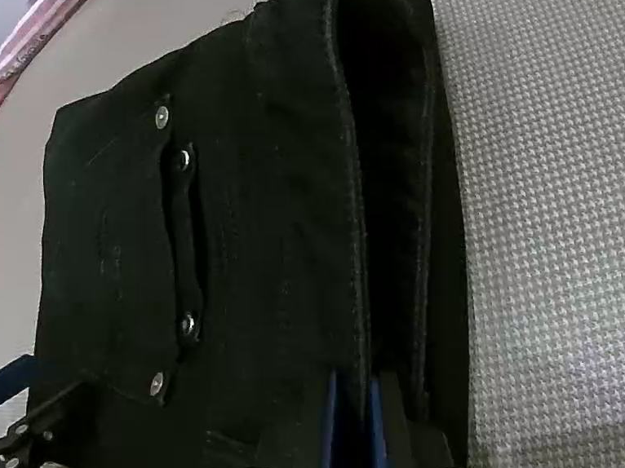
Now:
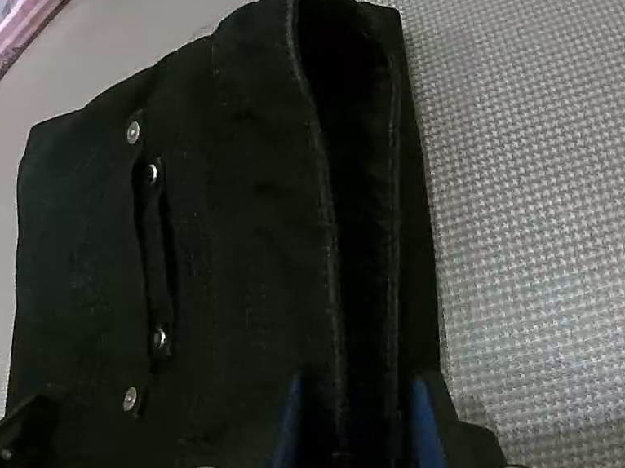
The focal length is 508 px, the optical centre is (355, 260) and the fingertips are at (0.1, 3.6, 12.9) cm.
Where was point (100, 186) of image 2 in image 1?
[126, 173]
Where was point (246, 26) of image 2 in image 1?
[282, 16]
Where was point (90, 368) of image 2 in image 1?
[117, 354]
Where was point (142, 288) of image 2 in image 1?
[171, 276]
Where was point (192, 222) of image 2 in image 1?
[223, 213]
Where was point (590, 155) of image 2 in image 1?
[619, 142]
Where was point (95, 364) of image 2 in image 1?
[122, 350]
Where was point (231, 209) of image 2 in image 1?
[259, 201]
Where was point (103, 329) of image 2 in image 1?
[131, 316]
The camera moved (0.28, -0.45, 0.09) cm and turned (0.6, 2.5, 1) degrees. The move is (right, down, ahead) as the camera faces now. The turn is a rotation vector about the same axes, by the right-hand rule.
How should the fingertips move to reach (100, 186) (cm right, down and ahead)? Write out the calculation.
In image 1: (126, 173)
Lens distortion: too large to triangulate
Depth by eye: about 20.9 cm
Right of the camera: about -11.6 cm
Down from the camera: about -3.4 cm
Offset = (right, down, depth) - fingertips = (-11.6, -3.4, 20.9) - (0.1, 3.6, 12.9) = (-11.7, -7.0, 8.0) cm
Would the fingertips close on that exact spot? no
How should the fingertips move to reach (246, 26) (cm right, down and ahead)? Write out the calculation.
In image 1: (282, 16)
Lens distortion: too large to triangulate
Depth by eye: about 14.6 cm
Right of the camera: about -3.5 cm
Down from the camera: about -7.4 cm
Offset = (right, down, depth) - fingertips = (-3.5, -7.4, 14.6) - (0.1, 3.6, 12.9) = (-3.6, -11.0, 1.7) cm
Would the fingertips close on that exact spot? no
